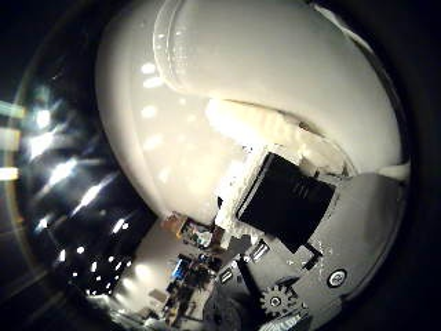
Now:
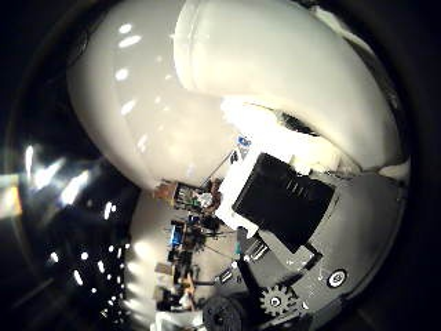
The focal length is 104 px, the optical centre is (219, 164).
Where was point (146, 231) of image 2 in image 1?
[151, 256]
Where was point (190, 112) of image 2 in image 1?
[188, 155]
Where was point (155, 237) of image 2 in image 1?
[157, 265]
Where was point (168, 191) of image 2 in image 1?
[177, 223]
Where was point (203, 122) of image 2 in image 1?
[199, 164]
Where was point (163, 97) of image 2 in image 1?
[167, 141]
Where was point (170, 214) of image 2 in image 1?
[179, 247]
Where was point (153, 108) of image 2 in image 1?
[162, 149]
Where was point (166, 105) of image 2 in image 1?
[170, 148]
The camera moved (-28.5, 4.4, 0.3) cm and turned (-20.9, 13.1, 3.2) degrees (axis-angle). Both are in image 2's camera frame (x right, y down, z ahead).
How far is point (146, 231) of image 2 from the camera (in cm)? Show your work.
Match in image 1: (151, 256)
Lens distortion: too large to triangulate
Depth by eye ≈ 446.9 cm
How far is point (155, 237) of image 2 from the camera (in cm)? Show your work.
Match in image 1: (157, 265)
Lens distortion: too large to triangulate
Depth by eye ≈ 437.2 cm
